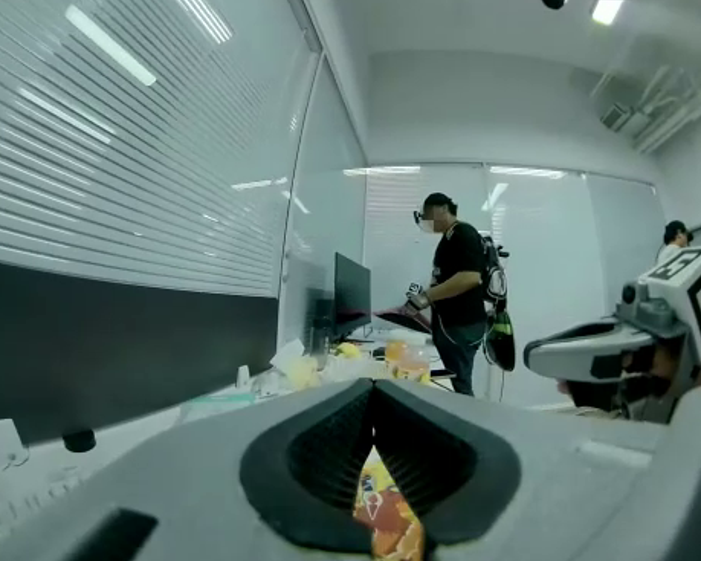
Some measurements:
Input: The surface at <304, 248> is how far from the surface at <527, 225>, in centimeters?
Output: 207.1 centimeters
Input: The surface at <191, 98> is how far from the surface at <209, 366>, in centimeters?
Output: 63.5 centimeters
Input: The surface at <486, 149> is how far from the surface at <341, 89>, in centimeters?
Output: 156.1 centimeters
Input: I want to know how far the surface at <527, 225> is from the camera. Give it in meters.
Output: 1.795 meters
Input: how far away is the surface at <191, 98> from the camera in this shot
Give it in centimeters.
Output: 39.5 centimeters
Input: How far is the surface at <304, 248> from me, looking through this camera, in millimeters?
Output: 1052 millimeters
